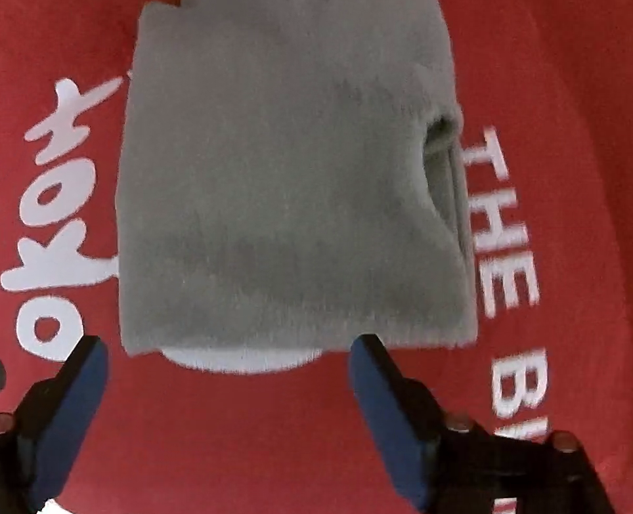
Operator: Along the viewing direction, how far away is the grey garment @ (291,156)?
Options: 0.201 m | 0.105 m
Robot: 0.201 m
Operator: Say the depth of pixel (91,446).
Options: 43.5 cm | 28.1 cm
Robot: 28.1 cm
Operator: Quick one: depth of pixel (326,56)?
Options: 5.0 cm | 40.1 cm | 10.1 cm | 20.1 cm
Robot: 20.1 cm
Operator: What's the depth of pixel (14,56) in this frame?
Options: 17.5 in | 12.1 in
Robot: 12.1 in
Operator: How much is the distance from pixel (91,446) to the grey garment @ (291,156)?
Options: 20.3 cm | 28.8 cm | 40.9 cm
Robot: 28.8 cm
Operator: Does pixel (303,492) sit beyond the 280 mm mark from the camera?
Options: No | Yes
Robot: No
